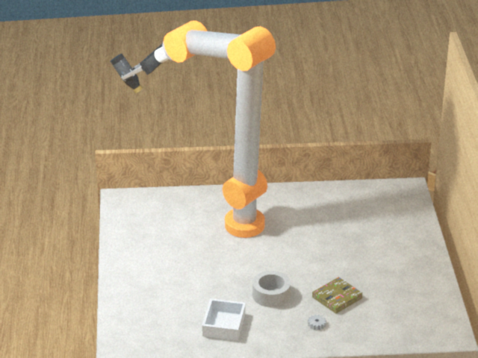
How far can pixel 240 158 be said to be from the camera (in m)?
4.191

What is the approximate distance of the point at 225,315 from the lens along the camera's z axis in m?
4.016

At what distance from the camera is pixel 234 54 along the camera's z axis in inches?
156.88

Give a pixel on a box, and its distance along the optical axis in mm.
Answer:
[337, 294], 4065 mm

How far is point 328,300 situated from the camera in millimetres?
4045

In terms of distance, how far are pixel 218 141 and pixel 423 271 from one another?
6.406 feet

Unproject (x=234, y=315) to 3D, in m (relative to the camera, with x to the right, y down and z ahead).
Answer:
(-0.014, 0.391, 4.019)

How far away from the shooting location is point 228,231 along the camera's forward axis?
4345 millimetres

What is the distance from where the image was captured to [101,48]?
6648mm

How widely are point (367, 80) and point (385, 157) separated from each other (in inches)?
74.72

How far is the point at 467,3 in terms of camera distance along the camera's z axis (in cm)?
704.4

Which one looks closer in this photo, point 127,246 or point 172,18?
point 127,246

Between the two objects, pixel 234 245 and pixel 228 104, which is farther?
pixel 228 104

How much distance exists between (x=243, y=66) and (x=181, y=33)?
0.316m

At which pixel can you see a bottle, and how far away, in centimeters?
[125,70], 441.0 centimeters

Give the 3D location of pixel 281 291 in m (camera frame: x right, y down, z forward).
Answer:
(0.122, 0.326, 4.035)

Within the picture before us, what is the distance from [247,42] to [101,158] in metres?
0.775

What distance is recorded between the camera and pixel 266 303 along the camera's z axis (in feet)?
13.276

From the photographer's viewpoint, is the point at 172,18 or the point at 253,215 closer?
the point at 253,215
